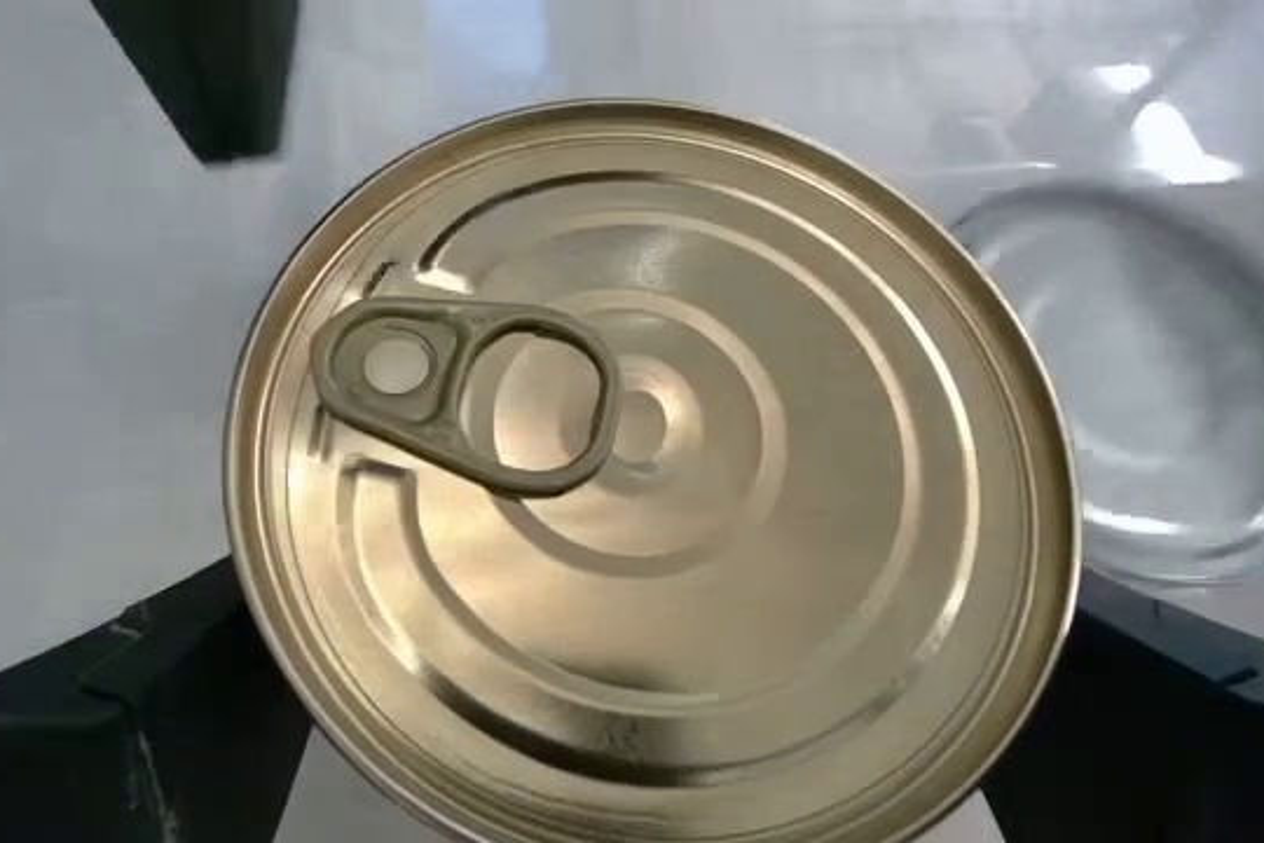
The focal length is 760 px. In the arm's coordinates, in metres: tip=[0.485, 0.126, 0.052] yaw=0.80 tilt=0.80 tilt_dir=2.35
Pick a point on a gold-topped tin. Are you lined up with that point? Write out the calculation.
Gold-topped tin: at (651, 471)
Spot straight below the gripper: (636, 549)
Offset right in the picture ≈ -0.001 m
Offset up in the picture ≈ 0.001 m
Picture right, in the arm's axes = (cos(yaw), sin(yaw)) = (cos(0.80), sin(0.80)) = (0.697, 0.717)
Picture up, in the arm's axes = (-sin(yaw), cos(yaw)) = (-0.717, 0.697)
Move = offset right × picture right + offset up × picture up = -0.001 × (0.697, 0.717) + 0.001 × (-0.717, 0.697) = (-0.001, 0.000) m
Target = tip + move = (0.485, 0.126) + (-0.001, 0.000) = (0.484, 0.126) m
Distance to move = √((-0.001)² + 0.000²) = 0.001 m
Lined up (within 0.02 m)? 0.001 < 0.02, so yes
